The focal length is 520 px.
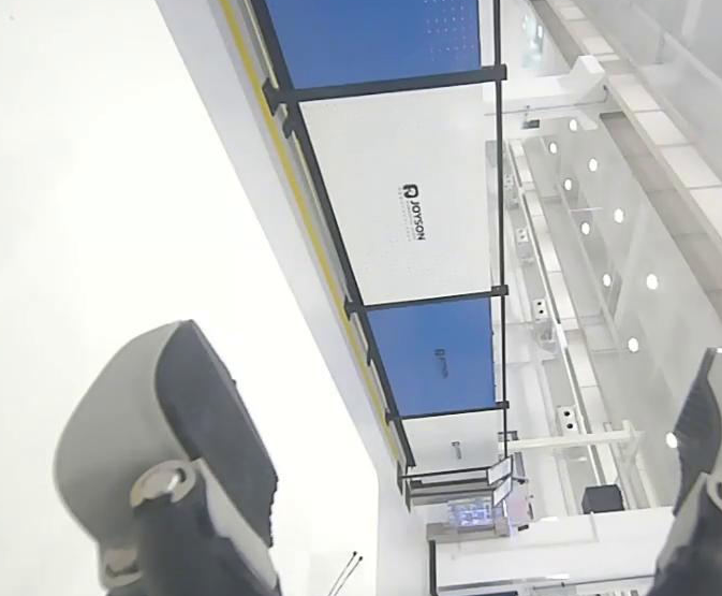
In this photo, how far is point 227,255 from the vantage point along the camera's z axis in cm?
46.6

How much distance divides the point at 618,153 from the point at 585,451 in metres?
3.892

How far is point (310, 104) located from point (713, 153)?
199.94 inches

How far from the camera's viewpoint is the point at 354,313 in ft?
9.747

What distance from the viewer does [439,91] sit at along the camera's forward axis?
83.17 inches

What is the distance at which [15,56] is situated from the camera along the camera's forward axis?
27.2 centimetres

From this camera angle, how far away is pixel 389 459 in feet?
12.525

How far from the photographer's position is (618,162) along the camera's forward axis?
6.056 m

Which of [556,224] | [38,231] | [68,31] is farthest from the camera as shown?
[556,224]

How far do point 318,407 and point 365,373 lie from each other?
2.590m

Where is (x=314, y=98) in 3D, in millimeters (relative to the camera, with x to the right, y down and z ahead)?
(-183, -860, 2218)

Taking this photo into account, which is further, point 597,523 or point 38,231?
point 597,523

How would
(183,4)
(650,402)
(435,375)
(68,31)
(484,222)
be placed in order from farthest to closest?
1. (650,402)
2. (435,375)
3. (484,222)
4. (183,4)
5. (68,31)

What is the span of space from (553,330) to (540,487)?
2.127 metres

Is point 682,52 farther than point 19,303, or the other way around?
point 682,52

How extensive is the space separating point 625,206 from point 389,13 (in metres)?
5.097

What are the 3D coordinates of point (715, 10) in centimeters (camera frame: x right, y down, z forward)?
(411.9, -340.2, 512.6)

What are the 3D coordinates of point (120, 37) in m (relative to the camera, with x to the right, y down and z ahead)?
(-0.150, -0.167, 0.354)

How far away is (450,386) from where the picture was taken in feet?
10.806

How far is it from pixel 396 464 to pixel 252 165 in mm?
2789

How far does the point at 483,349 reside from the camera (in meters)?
3.009

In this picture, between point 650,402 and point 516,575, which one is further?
point 650,402

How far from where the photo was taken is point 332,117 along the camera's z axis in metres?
2.259
